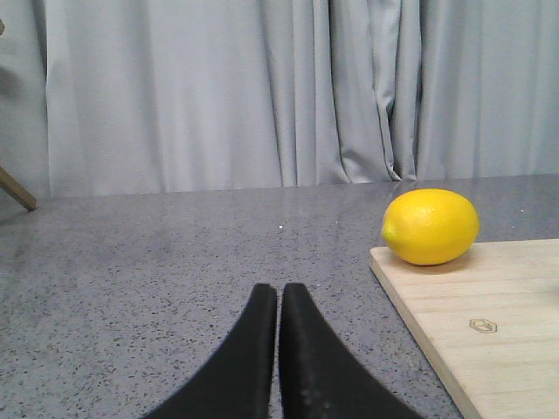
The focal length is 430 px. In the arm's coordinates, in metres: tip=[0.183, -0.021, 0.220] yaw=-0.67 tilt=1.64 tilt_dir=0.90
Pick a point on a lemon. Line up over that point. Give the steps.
Lemon: at (431, 226)
Going straight down, the gripper lands: below the picture
Error right in the picture ≈ 0.121 m
Error up in the picture ≈ 0.214 m
Picture right, in the arm's axes = (cos(yaw), sin(yaw)) = (cos(-0.67), sin(-0.67)) = (0.784, -0.621)
Picture up, in the arm's axes = (-sin(yaw), cos(yaw)) = (0.621, 0.784)
Move = error right × picture right + error up × picture up = 0.121 × (0.784, -0.621) + 0.214 × (0.621, 0.784) = (0.228, 0.093) m
New position = tip + move = (0.183, -0.021) + (0.228, 0.093) = (0.411, 0.072) m
Length of the move = √(0.228² + 0.093²) = 0.246 m
Lined up to begin with (within 0.02 m)? 0.246 ≥ 0.02, so no
